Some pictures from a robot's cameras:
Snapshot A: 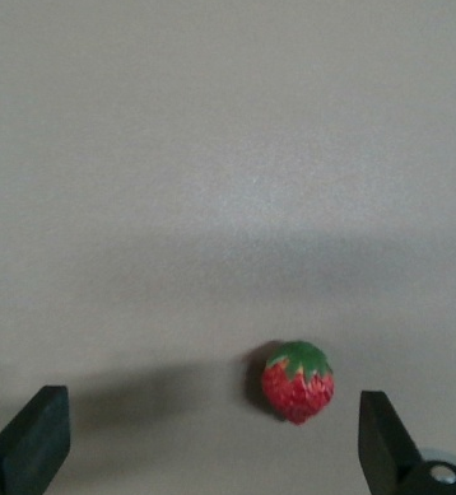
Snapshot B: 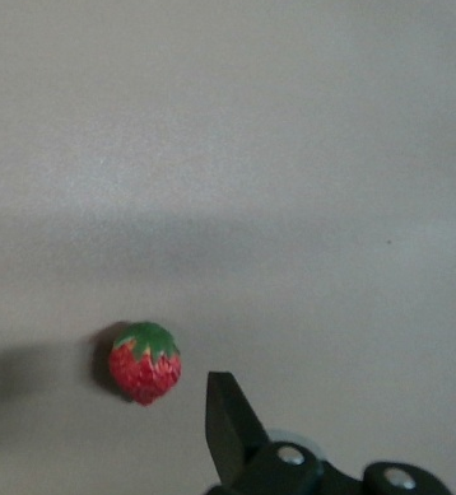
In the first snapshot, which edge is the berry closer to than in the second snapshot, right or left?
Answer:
right
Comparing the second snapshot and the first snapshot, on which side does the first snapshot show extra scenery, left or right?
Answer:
left
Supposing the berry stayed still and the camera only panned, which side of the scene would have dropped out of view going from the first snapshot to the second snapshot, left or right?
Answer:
left
